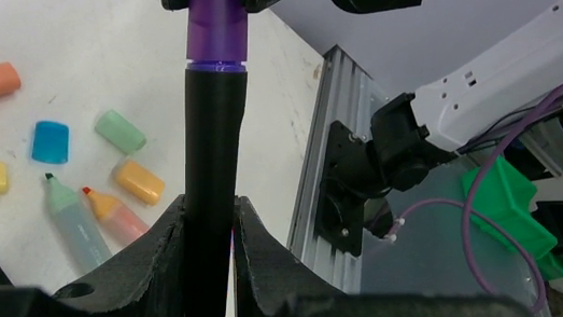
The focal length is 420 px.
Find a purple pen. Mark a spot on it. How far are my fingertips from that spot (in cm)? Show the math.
Where the fingertips would meet: pixel (218, 202), depth ≈ 14.8 cm
Purple pen: pixel (216, 35), depth ≈ 10.6 cm
Ahead = object depth - fingertip depth = 10.6 - 14.8 = -4.2 cm
Right of the fingertips ≈ 0.2 cm
Down from the fingertips ≈ -4.9 cm
Total distance = sqrt(ahead^2 + right^2 + down^2) = sqrt((-4.2)^2 + 0.2^2 + (-4.9)^2) = 6.5 cm
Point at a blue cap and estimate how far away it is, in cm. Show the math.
Pixel: (52, 135)
Edge pixels: (50, 121), (50, 163)
Span in the image = 163 - 121 = 42 px
Physical span ≈ 3.4 cm
Distance from the camera = focal length * physical span / span in the image = 420 * 3.4 / 42 = 34.0 cm
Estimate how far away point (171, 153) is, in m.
0.414
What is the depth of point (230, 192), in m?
0.119
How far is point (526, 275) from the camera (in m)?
0.793
